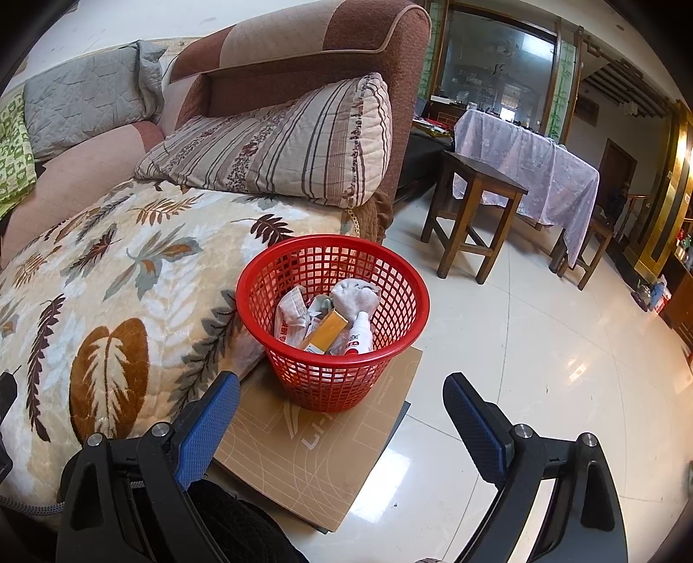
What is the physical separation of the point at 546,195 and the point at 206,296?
1.73 metres

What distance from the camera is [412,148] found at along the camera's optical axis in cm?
137.1

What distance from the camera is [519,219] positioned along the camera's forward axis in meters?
1.96

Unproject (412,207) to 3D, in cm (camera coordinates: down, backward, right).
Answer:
(-60.2, -162.6, 46.5)

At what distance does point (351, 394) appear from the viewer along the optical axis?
0.31m

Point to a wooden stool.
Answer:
(472, 217)

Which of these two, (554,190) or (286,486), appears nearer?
(286,486)

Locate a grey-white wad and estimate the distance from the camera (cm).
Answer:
(356, 297), 34.5 cm

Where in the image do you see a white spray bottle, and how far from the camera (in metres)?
(361, 334), 0.302 metres

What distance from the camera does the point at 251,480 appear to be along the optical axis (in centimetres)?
27.2

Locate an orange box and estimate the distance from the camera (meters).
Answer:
(325, 331), 0.315 meters

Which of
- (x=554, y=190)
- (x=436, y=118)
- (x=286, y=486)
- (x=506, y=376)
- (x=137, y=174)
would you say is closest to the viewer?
(x=286, y=486)

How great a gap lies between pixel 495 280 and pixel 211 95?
1471 mm

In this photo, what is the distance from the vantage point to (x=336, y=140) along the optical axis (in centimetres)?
40.0

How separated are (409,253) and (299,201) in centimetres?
81.8

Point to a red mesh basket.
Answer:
[390, 264]

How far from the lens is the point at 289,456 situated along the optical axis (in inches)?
12.06

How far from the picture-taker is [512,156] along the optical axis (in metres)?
1.16

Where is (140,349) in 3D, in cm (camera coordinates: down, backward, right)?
(5.1, -21.4, -20.9)

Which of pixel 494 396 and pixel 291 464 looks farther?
pixel 494 396

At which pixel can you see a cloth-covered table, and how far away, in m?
[537,169], 1.102 m

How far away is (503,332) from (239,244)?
3.140 feet

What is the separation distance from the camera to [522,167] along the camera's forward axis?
115.6 centimetres
